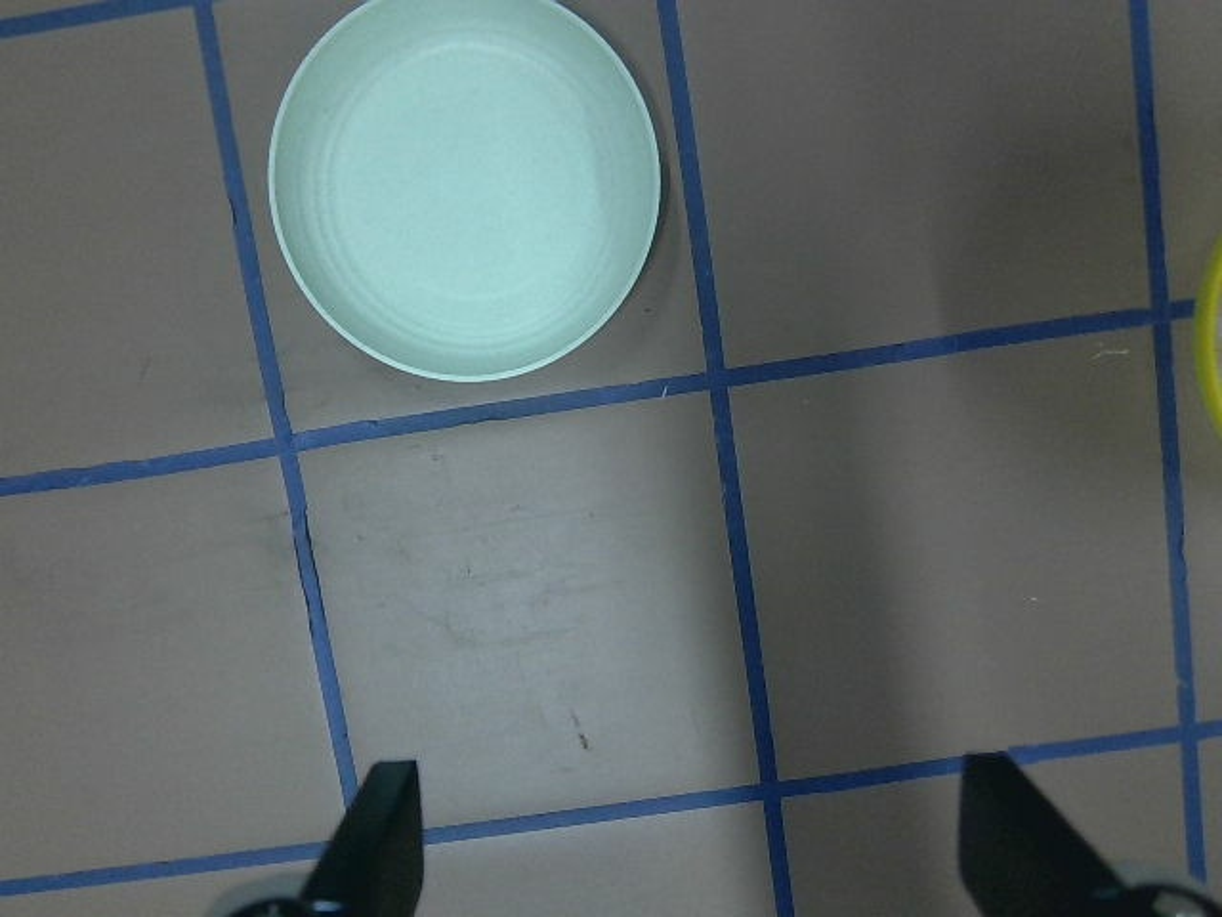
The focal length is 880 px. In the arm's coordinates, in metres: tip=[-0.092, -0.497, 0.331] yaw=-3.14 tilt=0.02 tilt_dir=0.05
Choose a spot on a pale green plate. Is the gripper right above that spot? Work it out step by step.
Pale green plate: pixel (464, 172)
Going straight down, the gripper lands at: (652, 500)
Gap right in the image ≈ -0.100 m
Gap up in the image ≈ 0.178 m
Image right, in the arm's axes = (cos(yaw), sin(yaw)) = (cos(-3.14), sin(-3.14)) = (-1.000, -0.002)
Image up, in the arm's axes = (-sin(yaw), cos(yaw)) = (0.002, -1.000)
Move = gap right * image right + gap up * image up = -0.100 * (-1.000, -0.002) + 0.178 * (0.002, -1.000) = (0.100, -0.178) m
Target = tip + move = (-0.092, -0.497) + (0.100, -0.178) = (0.008, -0.675) m
Distance to move = sqrt(0.100^2 + (-0.178)^2) = 0.204 m
Lined up (within 0.02 m)? 0.204 >= 0.02, so no
